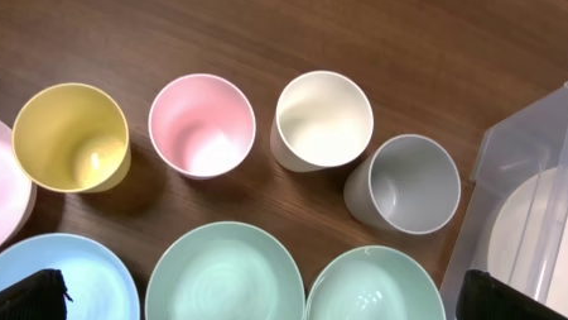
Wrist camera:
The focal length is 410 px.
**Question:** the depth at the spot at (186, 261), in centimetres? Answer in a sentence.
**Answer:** The camera sees the spot at (186, 261) at a depth of 34.4 cm.

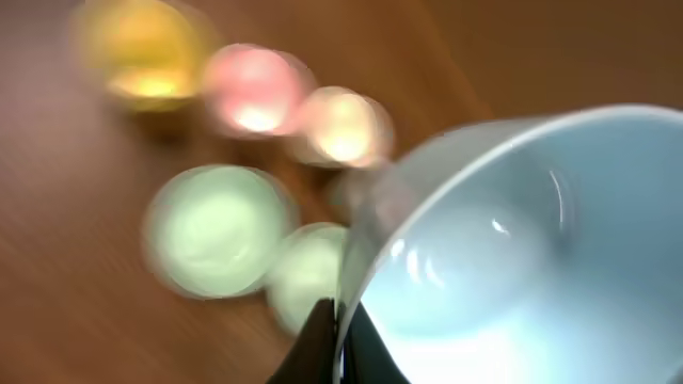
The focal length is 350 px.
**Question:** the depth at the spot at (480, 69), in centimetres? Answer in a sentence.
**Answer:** The camera sees the spot at (480, 69) at a depth of 57.3 cm.

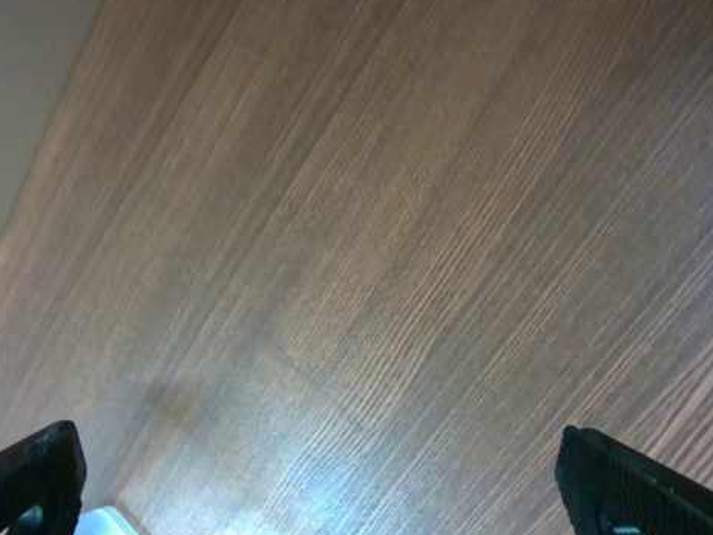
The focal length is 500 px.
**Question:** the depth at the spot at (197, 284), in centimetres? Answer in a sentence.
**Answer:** The camera sees the spot at (197, 284) at a depth of 36.8 cm.

